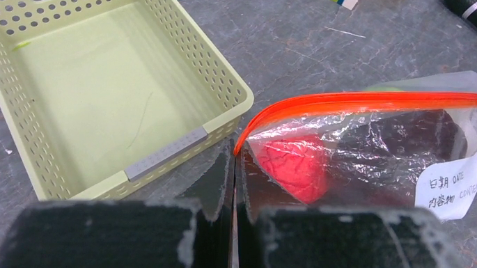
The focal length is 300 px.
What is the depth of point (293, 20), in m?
0.49
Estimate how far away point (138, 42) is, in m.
0.43
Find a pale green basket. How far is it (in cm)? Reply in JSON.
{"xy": [121, 91], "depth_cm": 38.5}
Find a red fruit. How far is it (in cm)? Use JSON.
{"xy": [291, 158], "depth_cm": 17.4}
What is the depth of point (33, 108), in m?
0.35
